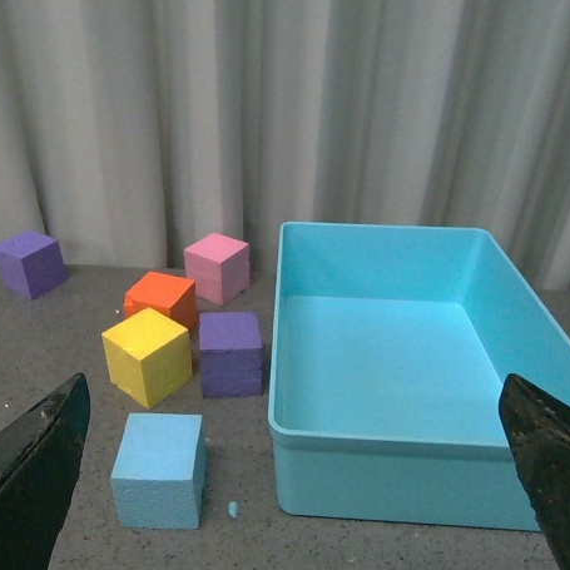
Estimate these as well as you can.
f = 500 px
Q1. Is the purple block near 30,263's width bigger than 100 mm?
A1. Nope

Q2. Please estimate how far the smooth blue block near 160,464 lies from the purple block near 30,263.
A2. About 374 mm, straight-line.

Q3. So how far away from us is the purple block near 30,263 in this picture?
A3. The purple block near 30,263 sits about 627 mm away.

